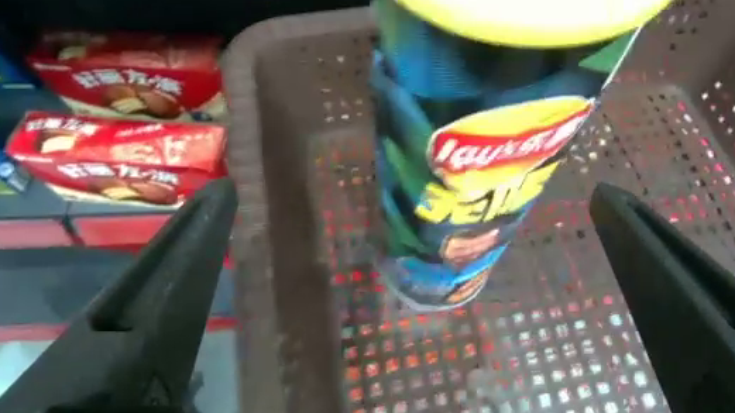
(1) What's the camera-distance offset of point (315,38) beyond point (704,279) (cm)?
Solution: The additional distance from the camera to point (315,38), beyond point (704,279), is 20.3 cm.
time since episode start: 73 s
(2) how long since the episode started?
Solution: It's been 73 s since the episode started.
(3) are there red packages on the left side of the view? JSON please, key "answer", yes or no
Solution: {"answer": "yes"}
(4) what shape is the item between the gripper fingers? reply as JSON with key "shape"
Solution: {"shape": "cylinder"}
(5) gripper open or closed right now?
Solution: open
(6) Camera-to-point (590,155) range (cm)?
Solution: From where the picture was taken, point (590,155) is about 34.1 cm away.
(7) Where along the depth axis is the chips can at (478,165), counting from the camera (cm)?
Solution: The camera is separated from the chips can at (478,165) by 13.3 cm.
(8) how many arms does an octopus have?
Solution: An octopus has eight arms.
